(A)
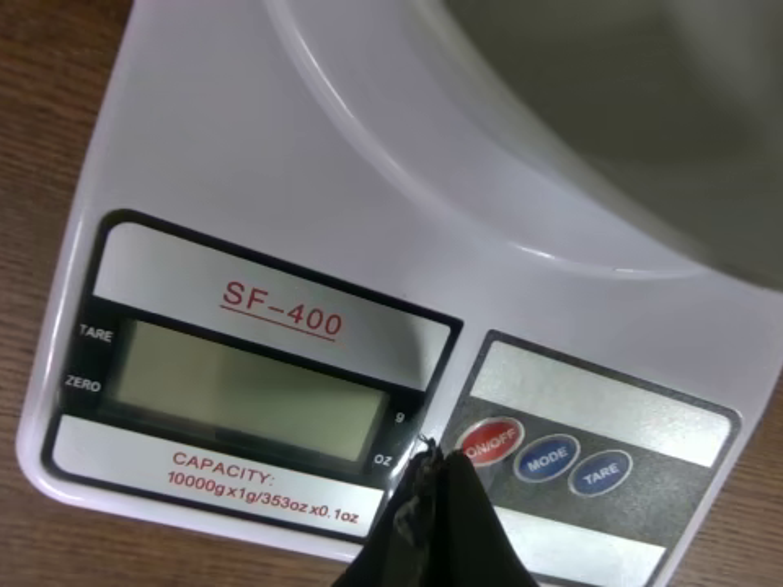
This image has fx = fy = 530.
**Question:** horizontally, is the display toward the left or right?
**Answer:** Left.

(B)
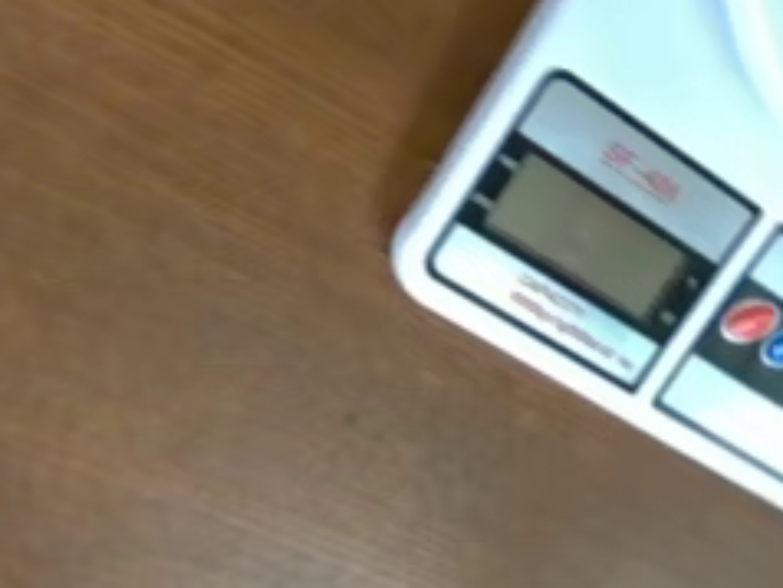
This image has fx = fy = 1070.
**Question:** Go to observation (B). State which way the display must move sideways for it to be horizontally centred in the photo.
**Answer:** Left.

